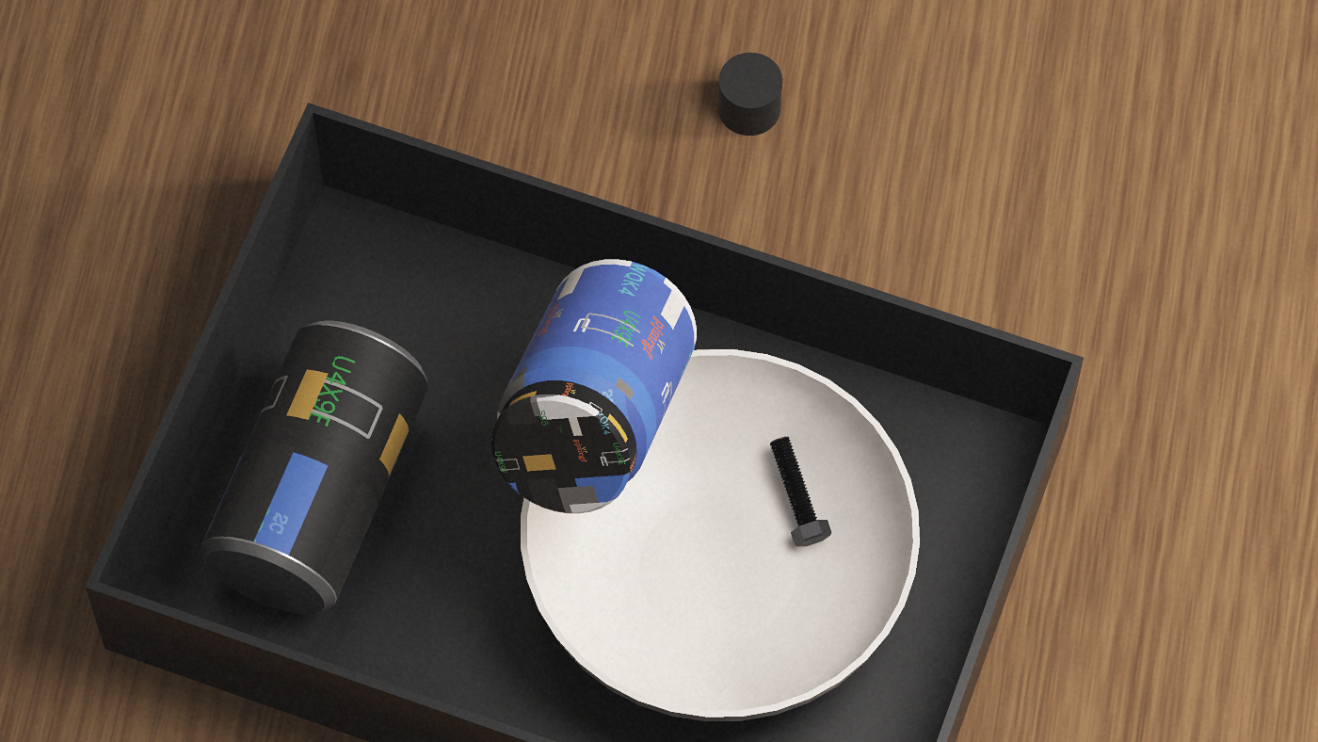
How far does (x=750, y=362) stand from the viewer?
189.2cm

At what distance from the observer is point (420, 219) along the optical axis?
6.478ft

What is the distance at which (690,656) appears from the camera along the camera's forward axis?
1.87 metres

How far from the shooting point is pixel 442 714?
5.886 feet

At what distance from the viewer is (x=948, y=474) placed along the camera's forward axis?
1.92 metres

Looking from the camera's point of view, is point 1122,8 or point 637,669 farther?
point 1122,8

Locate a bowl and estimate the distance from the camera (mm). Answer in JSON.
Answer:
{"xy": [724, 555], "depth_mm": 1897}

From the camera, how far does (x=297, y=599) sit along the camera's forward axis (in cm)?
186.2

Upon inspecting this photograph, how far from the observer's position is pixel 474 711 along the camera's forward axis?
1868 mm

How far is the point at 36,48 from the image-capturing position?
6.617 ft

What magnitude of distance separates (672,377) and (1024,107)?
28.5cm

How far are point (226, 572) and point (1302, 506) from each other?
500mm

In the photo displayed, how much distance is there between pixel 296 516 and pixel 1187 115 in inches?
19.30

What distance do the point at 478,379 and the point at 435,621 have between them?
124mm

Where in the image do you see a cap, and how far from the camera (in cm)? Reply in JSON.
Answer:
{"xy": [749, 93], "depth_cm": 197.7}

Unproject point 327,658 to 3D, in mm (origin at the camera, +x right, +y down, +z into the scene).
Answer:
(-152, 131, 1878)

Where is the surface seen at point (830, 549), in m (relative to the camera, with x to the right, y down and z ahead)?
(0.079, 0.082, 1.895)

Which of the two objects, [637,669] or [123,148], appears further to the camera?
[123,148]
